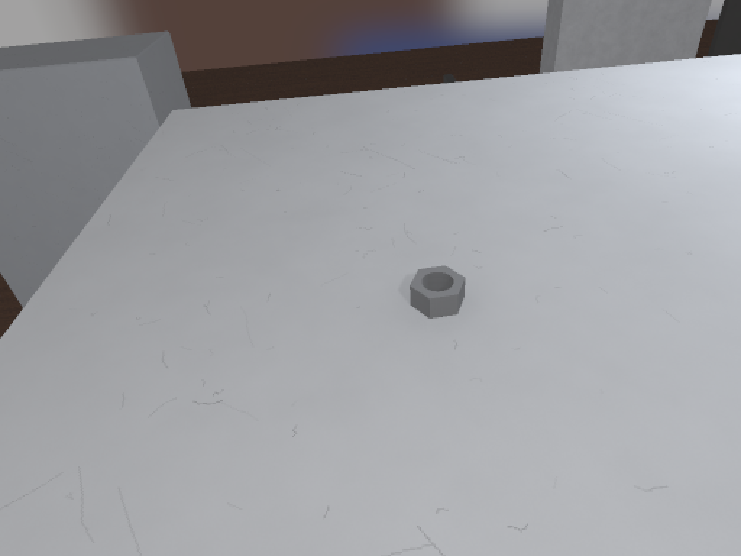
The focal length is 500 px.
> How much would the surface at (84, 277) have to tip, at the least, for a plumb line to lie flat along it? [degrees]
90
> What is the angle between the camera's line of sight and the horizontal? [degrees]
37
